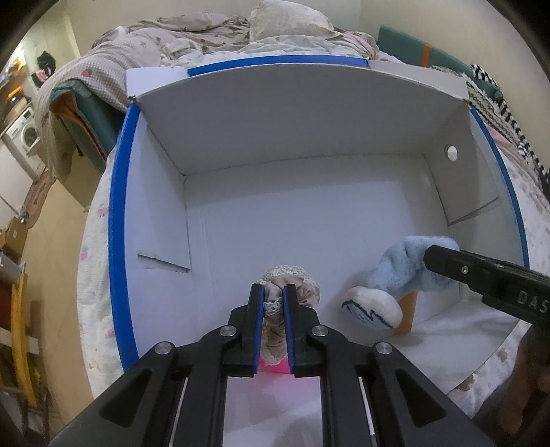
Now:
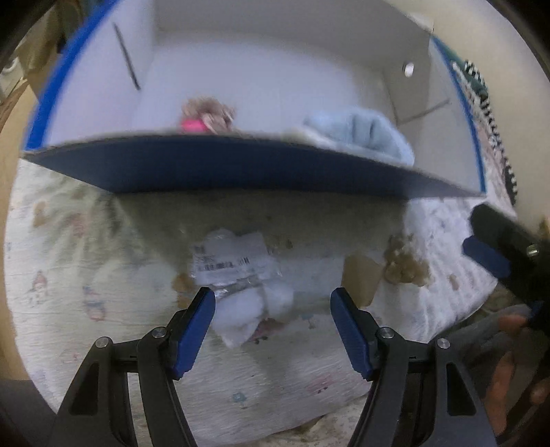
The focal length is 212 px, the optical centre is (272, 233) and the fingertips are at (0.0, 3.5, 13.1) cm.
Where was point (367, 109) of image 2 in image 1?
[418, 233]
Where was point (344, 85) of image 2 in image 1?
[391, 194]
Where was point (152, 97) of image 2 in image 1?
[209, 277]
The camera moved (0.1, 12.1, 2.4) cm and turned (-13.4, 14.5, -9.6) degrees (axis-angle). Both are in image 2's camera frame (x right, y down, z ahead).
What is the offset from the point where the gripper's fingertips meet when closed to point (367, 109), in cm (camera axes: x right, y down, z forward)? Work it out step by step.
Same point in image 1: (418, 233)
Lens distortion: too large to triangulate
Depth by eye ≈ 21.9 cm
Right of the camera ≈ 12.2 cm
Down from the camera ≈ -16.0 cm
Offset = (right, down, depth) − fingertips = (12.2, -16.0, 21.9) − (0.0, 3.5, 13.1) = (12.2, -19.5, 8.8) cm
If I closed now, would that point be between the fingertips? no
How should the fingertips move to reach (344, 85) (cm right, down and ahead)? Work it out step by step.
Same point in image 1: (391, 194)
Lens distortion: too large to triangulate
Depth by eye ≈ 20.9 cm
Right of the camera ≈ 9.1 cm
Down from the camera ≈ -18.8 cm
Offset = (right, down, depth) − fingertips = (9.1, -18.8, 20.9) − (0.0, 3.5, 13.1) = (9.1, -22.3, 7.8) cm
If I closed now, would that point be between the fingertips? no
